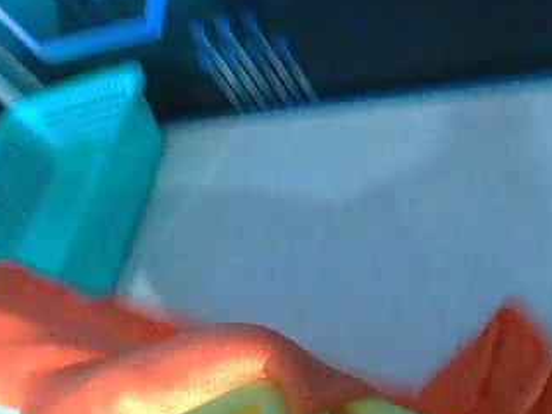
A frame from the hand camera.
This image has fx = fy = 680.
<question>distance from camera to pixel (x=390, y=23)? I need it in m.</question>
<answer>I'd estimate 0.653 meters.</answer>
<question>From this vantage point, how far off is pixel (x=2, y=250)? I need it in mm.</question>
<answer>Looks like 905 millimeters.</answer>
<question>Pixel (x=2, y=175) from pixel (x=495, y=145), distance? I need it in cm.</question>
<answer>Around 65.0 centimeters, point to point.</answer>
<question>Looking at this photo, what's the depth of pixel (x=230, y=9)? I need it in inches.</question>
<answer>It's roughly 27.9 inches from the lens.</answer>
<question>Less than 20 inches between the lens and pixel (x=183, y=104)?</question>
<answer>no</answer>
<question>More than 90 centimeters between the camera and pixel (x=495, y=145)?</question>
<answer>no</answer>
